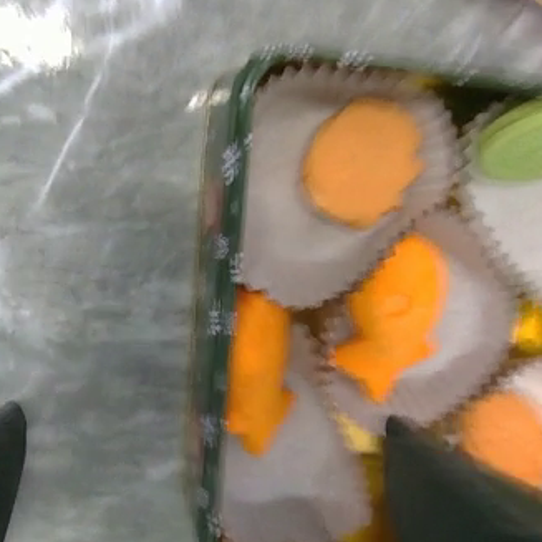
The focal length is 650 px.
Were the smaller orange round seen at <512, 436> moved across to the gripper's other side, would it appear left of the gripper in the image?

Yes

With the origin at the fish-shaped cookie seen at <396, 319> and x increasing to the left in the image, is the smaller orange round seen at <512, 436>'s x coordinate negative or positive?

Negative

